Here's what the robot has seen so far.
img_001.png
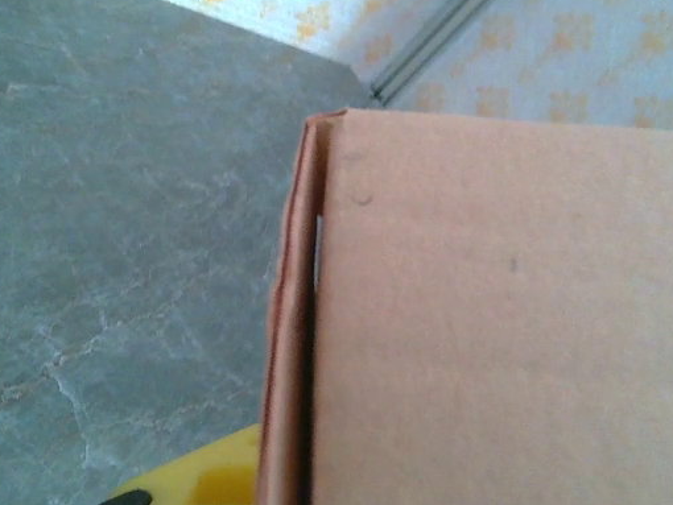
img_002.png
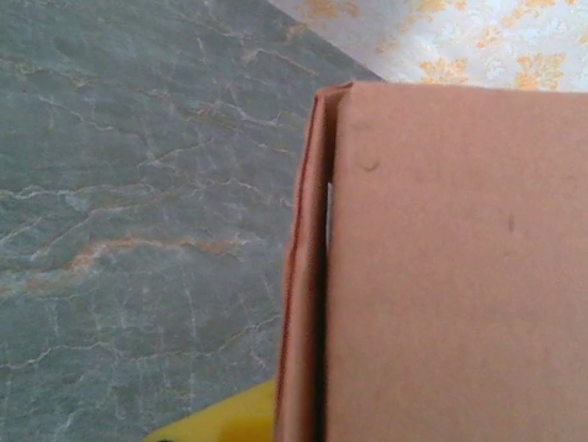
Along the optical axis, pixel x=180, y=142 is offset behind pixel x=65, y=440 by 10 cm.
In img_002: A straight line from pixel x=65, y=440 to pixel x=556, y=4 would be 46 cm long.
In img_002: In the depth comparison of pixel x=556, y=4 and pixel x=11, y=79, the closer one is pixel x=11, y=79.
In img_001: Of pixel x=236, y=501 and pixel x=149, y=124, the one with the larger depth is pixel x=149, y=124.
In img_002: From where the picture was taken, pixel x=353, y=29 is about 42 cm away.
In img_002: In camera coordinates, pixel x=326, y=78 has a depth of 40 cm.
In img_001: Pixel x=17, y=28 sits 31 cm from the camera.
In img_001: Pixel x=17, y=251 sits 23 cm from the camera.
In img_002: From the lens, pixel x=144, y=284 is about 22 cm away.
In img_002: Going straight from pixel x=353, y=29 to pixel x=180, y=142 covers 23 cm.
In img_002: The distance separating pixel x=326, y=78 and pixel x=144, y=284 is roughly 25 cm.
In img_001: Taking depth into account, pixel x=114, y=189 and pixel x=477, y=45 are 58 cm apart.
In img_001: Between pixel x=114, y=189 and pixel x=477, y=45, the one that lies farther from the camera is pixel x=477, y=45.
